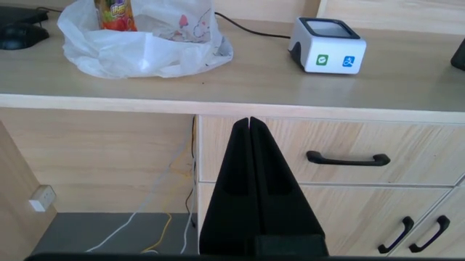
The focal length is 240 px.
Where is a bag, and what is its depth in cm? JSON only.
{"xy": [178, 47], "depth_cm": 25.3}
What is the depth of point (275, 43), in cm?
48.3
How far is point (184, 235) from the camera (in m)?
1.094
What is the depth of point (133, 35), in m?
0.244
